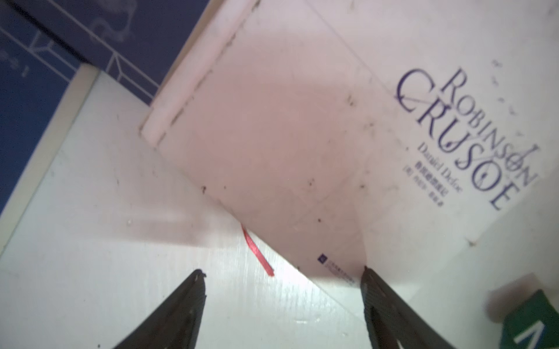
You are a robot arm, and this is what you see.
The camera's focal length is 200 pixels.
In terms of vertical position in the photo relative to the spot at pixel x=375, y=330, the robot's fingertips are further up.
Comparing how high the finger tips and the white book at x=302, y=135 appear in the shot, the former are lower.
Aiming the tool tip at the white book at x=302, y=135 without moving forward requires 10 millimeters right and 63 millimeters up.
